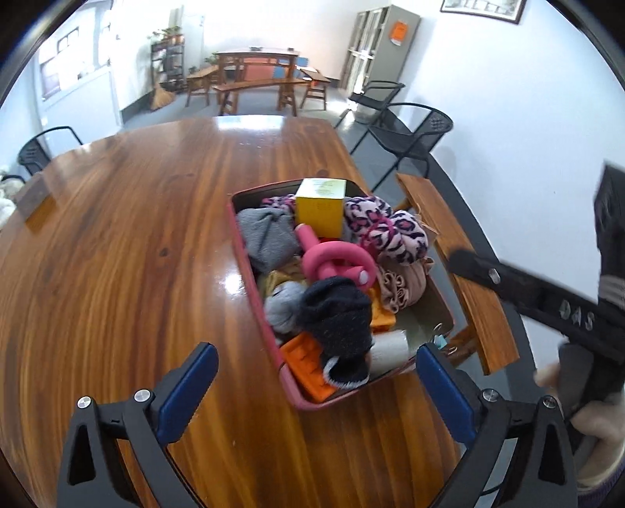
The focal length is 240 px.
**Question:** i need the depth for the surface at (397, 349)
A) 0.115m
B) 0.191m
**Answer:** B

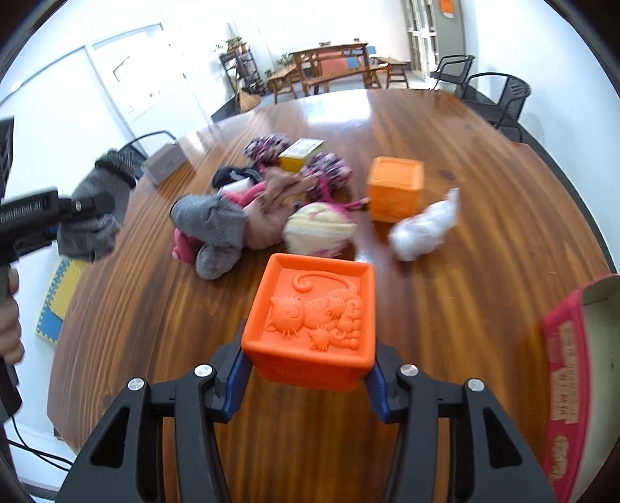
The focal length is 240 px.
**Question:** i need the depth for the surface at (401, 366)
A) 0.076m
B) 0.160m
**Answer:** A

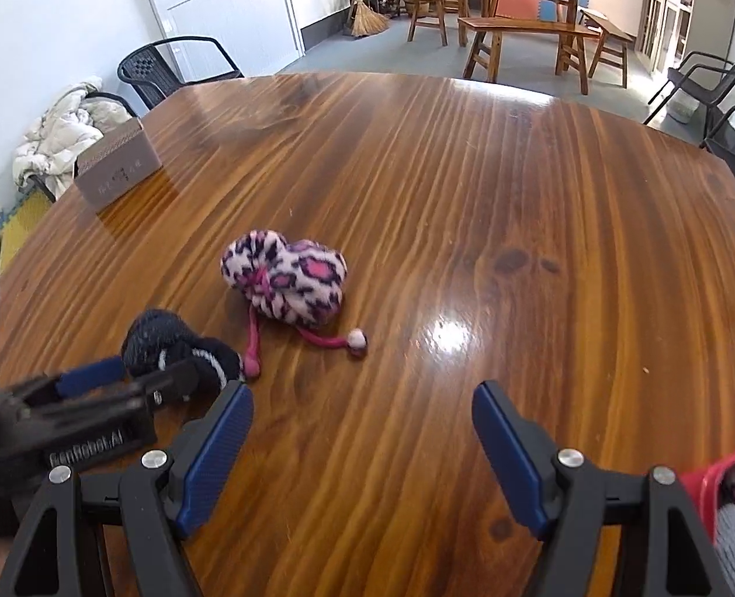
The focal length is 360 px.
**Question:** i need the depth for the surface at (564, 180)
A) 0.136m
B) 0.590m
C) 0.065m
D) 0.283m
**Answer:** D

